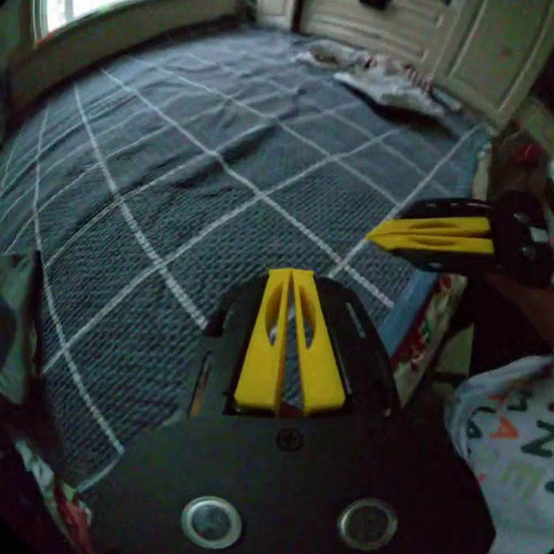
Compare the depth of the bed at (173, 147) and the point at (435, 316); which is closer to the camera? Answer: The point at (435, 316)
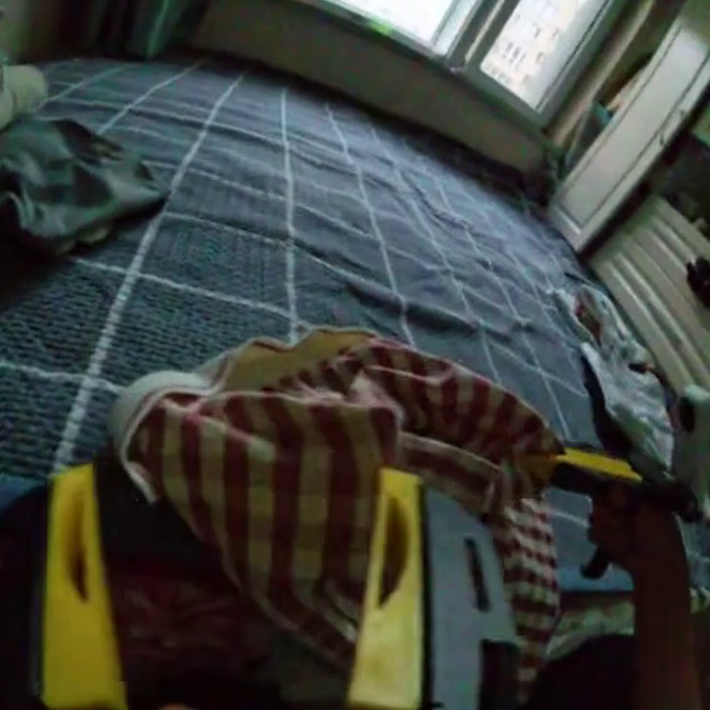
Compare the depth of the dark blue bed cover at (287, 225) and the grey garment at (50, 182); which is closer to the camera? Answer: The grey garment
